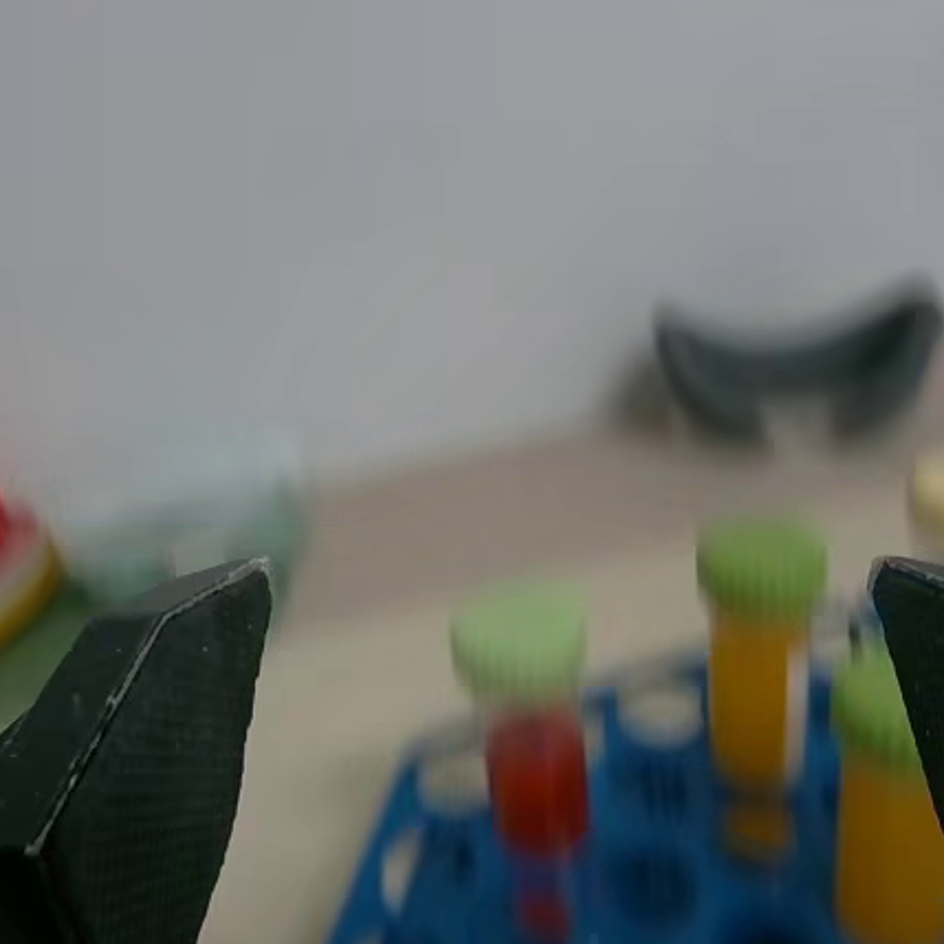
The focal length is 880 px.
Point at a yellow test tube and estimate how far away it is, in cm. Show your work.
Position in the image: (760, 566)
Endpoints: (762, 522), (762, 850)
Apparent span = 850 - 522 = 328 px
True span: about 8.9 cm
Distance = focal length * true span / apparent span = 880 * 8.9 / 328 = 23.9 cm
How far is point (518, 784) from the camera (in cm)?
22.8
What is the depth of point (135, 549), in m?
0.48
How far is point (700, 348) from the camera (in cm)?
58.2
